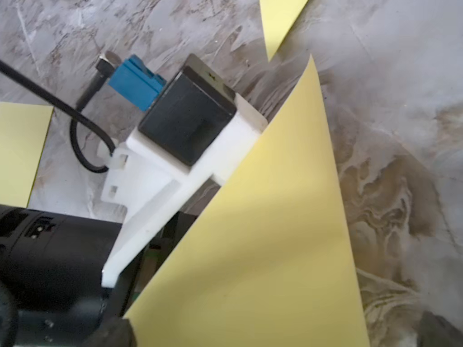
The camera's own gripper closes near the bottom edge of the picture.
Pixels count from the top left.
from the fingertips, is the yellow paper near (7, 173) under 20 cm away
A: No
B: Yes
A
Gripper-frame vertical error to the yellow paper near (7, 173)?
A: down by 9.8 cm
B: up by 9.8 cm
A
